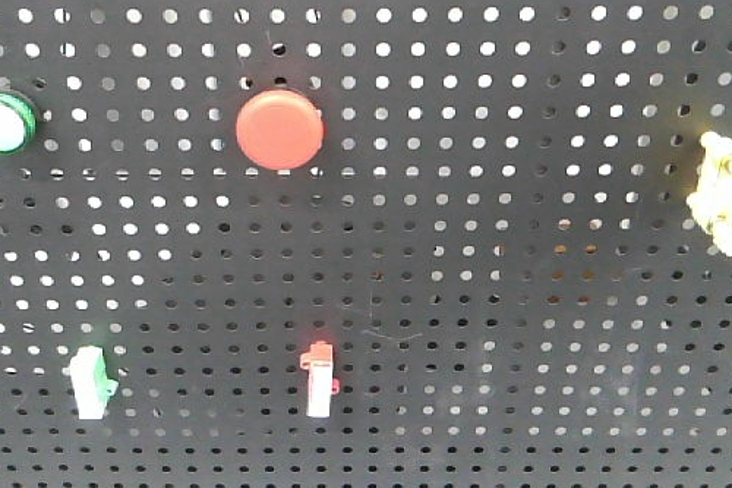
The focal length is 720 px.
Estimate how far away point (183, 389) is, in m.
0.415
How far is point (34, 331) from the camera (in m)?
0.400
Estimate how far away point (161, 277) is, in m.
0.379
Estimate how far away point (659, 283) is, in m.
0.387
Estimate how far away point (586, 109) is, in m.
0.341
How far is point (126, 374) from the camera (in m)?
0.411
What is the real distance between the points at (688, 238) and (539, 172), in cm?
9.2
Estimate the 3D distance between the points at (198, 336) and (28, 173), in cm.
12.5
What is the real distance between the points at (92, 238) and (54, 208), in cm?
2.4
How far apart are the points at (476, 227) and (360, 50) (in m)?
0.112
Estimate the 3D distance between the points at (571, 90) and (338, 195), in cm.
12.2
